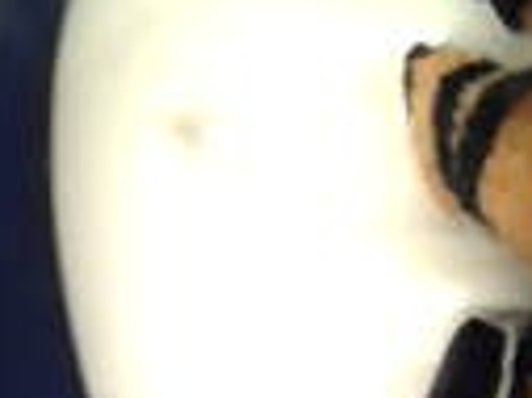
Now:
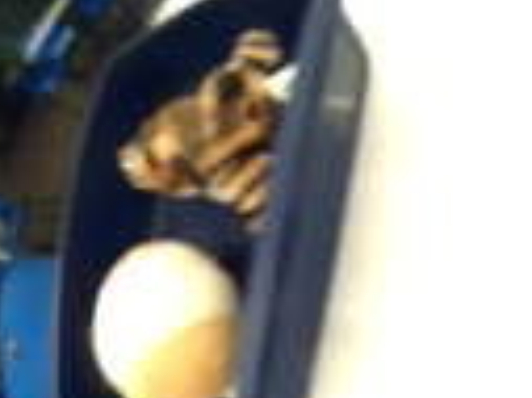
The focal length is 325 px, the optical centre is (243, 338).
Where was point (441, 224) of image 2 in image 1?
[272, 175]
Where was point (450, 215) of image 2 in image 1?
[285, 151]
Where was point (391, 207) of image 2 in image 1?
[170, 173]
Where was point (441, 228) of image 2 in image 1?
[274, 184]
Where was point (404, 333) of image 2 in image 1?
out of view
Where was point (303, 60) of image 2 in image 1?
moved
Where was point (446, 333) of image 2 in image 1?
out of view
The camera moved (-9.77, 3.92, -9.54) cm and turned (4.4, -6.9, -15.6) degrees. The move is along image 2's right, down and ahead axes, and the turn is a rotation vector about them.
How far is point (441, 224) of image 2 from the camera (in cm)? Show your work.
Match in image 1: (272, 175)
Lens distortion: too large to triangulate
Depth by eye ≈ 18.3 cm
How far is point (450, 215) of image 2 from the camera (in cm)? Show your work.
Match in image 1: (285, 151)
Lens distortion: too large to triangulate
Depth by eye ≈ 17.9 cm
